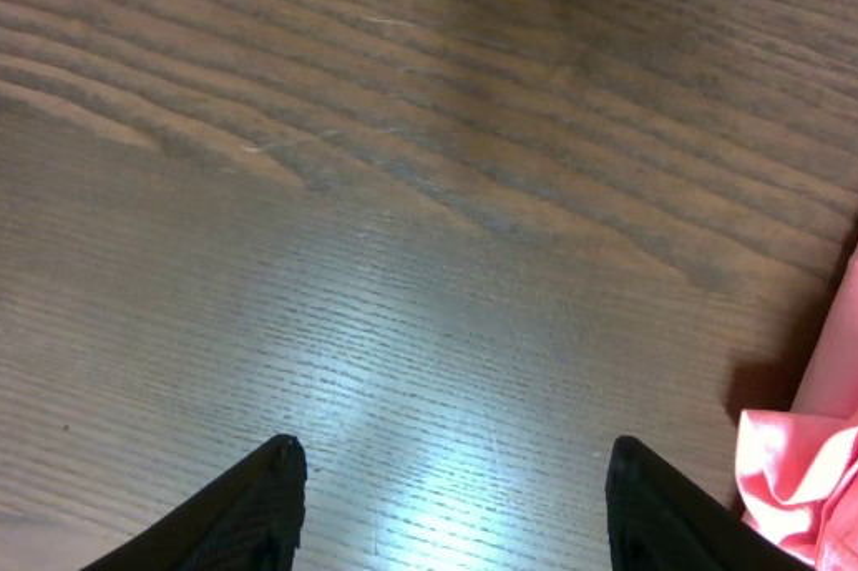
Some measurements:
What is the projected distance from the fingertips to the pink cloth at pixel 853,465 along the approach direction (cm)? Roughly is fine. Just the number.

7

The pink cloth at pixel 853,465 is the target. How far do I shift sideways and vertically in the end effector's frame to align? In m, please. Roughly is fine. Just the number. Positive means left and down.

(-0.14, 0.07)

